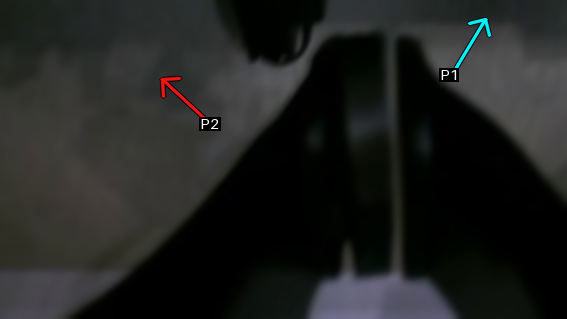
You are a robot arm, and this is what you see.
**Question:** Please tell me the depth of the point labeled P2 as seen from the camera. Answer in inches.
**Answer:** 31.0

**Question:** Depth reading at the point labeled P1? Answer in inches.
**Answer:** 24.7

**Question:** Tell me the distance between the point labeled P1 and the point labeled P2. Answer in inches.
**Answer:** 16.8

